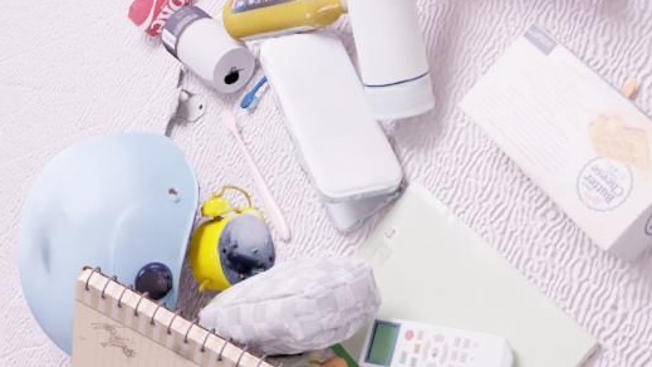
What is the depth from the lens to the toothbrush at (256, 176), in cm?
125.1
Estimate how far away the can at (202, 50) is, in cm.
131.9
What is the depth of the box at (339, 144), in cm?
119.7
